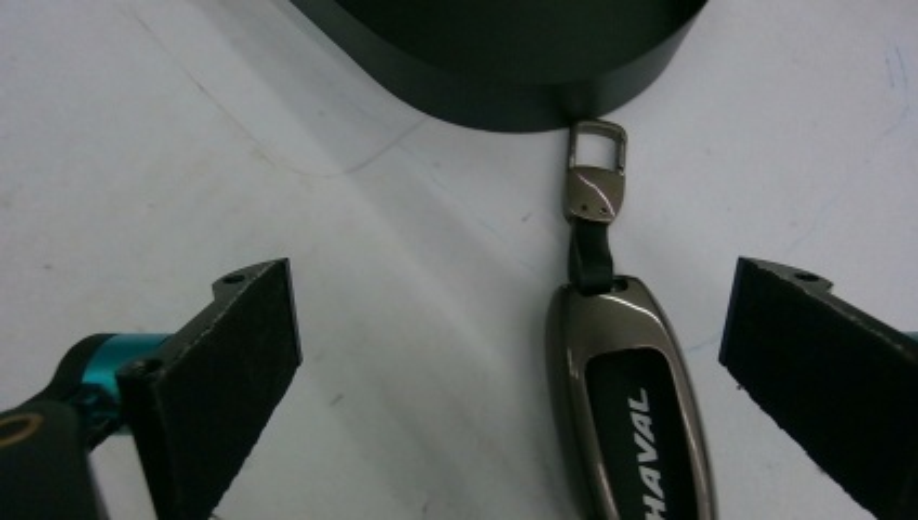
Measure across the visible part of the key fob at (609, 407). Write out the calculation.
Real size ≈ 3.7 cm
Edge pixels: (557, 418), (689, 392)
Size in the image = √((689 − 557)² + (418 − 392)²) = 135 px
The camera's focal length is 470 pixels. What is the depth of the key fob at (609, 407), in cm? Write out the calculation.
Depth = focal length × real size ÷ size in the image = 470 × 3.7 ÷ 135 = 12.9 cm
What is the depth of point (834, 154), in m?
0.18
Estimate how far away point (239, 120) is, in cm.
17.8
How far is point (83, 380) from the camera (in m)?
0.07
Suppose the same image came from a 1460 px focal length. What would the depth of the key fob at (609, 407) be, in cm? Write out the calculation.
Depth = focal length × real size ÷ size in the image = 1460 × 3.7 ÷ 135 = 40.0 cm
